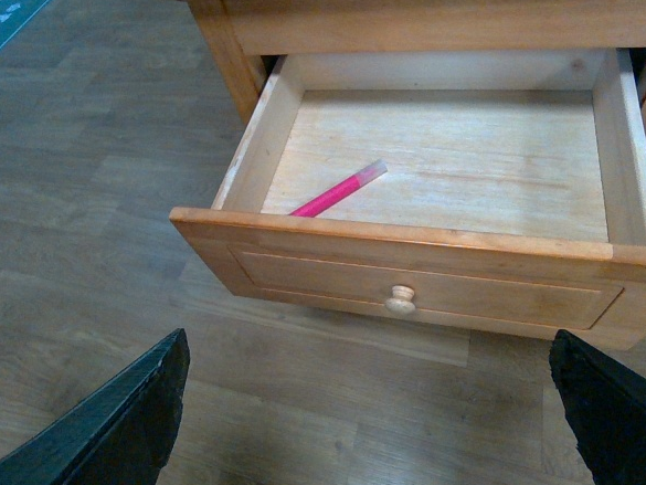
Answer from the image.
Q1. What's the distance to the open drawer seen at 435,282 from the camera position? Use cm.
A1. About 33.1 centimeters.

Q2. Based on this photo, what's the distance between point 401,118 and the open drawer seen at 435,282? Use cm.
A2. roughly 24.0 centimeters

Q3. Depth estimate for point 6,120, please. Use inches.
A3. That's 47.7 inches.

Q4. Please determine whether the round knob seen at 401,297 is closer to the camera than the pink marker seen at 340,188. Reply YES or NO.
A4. YES

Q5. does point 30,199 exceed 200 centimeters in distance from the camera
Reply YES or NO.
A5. NO

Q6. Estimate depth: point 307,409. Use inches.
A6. Point 307,409 sits about 25.3 inches away.

